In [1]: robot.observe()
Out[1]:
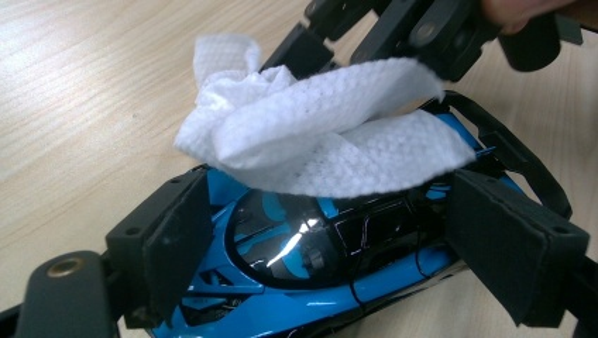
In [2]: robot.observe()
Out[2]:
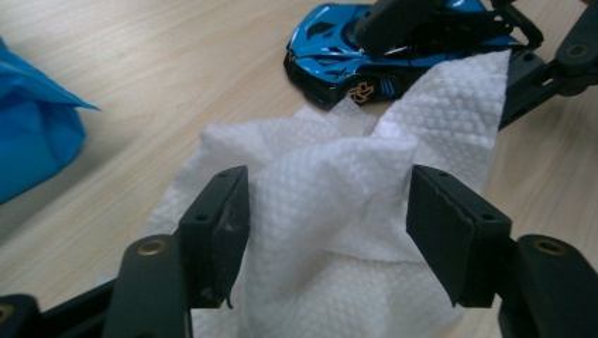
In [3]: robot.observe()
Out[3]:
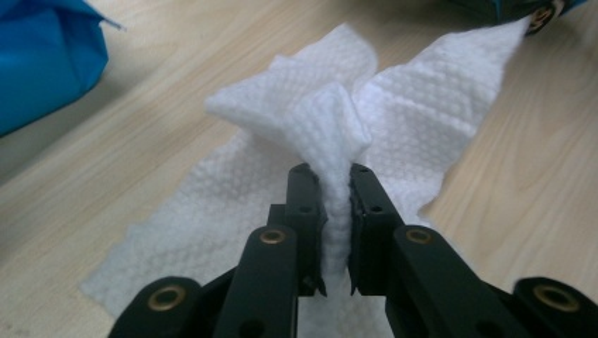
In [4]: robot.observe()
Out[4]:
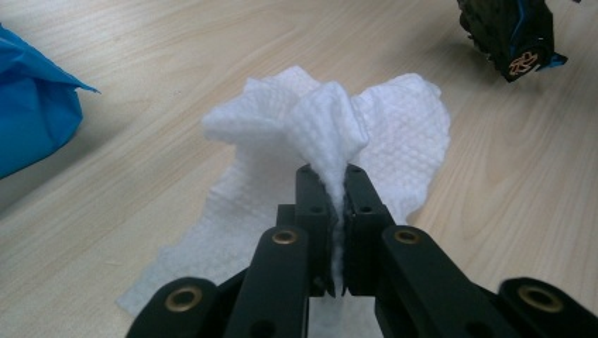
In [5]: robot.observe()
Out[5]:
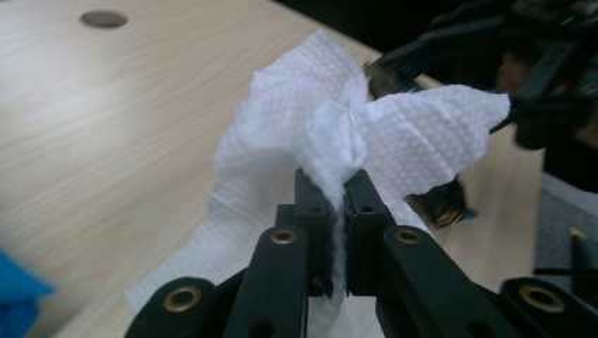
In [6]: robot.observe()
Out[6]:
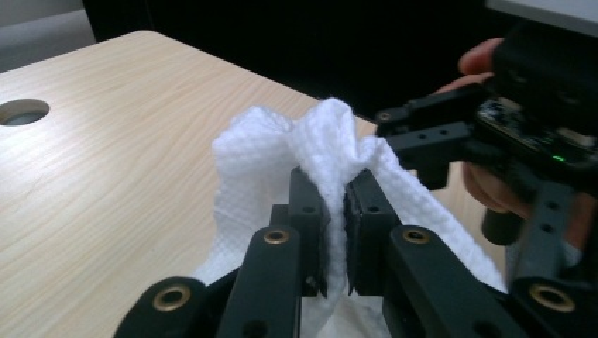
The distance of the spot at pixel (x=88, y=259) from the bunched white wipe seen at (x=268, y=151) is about 0.21m.
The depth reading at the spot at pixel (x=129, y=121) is 0.35m.
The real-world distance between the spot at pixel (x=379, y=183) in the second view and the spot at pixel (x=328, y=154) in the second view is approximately 0.02m.
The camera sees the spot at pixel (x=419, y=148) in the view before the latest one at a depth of 0.11m.
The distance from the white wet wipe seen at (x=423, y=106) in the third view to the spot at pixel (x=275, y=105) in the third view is 0.05m.
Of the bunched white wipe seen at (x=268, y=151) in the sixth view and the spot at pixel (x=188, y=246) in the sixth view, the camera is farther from the spot at pixel (x=188, y=246) in the sixth view.
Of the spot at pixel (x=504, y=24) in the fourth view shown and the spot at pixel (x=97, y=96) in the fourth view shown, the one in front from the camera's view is the spot at pixel (x=97, y=96) in the fourth view shown.
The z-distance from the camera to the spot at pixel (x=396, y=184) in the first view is 0.10m.
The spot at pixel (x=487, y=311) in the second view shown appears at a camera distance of 0.13m.
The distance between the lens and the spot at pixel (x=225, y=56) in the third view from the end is 0.19m.
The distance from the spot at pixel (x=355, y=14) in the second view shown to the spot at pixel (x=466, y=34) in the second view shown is 0.07m.
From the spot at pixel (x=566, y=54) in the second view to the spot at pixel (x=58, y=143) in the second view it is 0.23m.
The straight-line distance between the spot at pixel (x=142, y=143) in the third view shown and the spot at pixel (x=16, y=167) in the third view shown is 0.04m.
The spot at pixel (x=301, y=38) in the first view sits 0.14m from the camera.
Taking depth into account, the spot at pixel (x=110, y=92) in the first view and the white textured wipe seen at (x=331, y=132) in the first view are 0.13m apart.
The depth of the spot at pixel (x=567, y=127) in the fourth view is 0.21m.
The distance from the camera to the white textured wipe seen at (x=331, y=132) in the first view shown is 0.10m.
